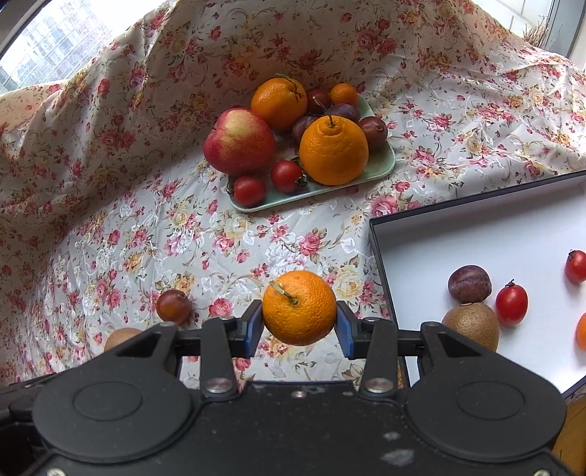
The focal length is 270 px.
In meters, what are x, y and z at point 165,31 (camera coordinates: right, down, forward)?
(-0.156, -0.241, 0.216)

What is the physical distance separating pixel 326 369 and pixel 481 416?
19.7cm

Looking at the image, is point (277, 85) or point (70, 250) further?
point (70, 250)

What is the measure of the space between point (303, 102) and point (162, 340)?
28.3cm

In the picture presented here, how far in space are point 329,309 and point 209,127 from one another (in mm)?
317

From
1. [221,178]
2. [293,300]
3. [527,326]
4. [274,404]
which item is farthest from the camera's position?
[221,178]

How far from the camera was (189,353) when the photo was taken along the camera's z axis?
0.280ft

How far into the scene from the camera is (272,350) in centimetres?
23.5

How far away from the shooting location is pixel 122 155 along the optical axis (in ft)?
1.060

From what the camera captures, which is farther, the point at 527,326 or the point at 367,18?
the point at 367,18

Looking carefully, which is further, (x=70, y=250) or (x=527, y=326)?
(x=70, y=250)

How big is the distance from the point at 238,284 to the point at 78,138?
328mm

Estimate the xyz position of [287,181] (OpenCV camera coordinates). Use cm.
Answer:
(-1.3, -5.9, 27.0)

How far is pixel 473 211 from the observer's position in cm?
23.3

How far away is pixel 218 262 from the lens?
0.277 metres

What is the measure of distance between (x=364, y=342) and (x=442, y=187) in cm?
20.9

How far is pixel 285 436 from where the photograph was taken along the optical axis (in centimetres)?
4.2

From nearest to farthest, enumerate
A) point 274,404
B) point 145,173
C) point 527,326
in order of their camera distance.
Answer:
point 274,404 < point 527,326 < point 145,173

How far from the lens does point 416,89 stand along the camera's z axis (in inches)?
12.39

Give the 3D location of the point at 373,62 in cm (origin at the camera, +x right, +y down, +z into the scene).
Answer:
(9.5, -23.2, 29.4)

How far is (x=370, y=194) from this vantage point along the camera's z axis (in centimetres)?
26.8

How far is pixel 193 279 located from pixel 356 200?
190 mm

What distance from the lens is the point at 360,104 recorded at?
0.312 metres
